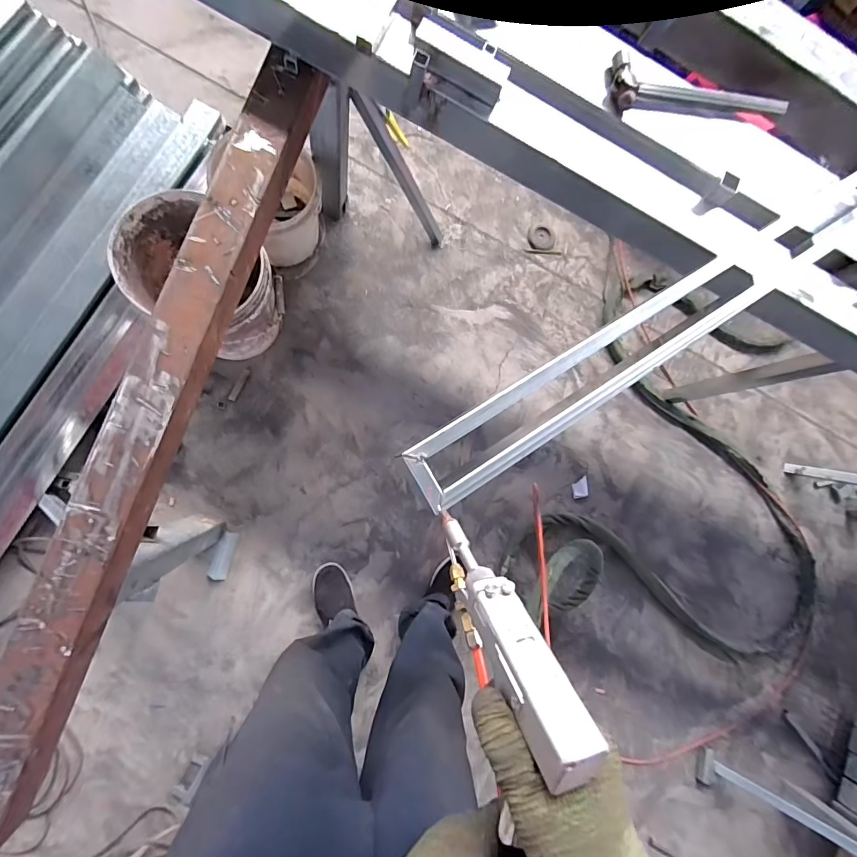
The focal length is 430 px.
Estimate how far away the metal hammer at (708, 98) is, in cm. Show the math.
Edge pixels: (611, 60), (785, 113)
Physical size across the view ≈ 31.6 cm
Apparent size = √((785 − 611)² + (113 − 60)²) = 182 px
Depth = focal length × physical size ÷ apparent size = 430 × 31.6 ÷ 182 = 74.7 cm
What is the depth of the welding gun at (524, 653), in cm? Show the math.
Edge pixels: (445, 513), (583, 785)
Physical size across the view ≈ 24.6 cm
Apparent size = √((583 − 445)² + (785 − 513)²) = 305 px
Depth = focal length × physical size ÷ apparent size = 430 × 24.6 ÷ 305 = 34.7 cm
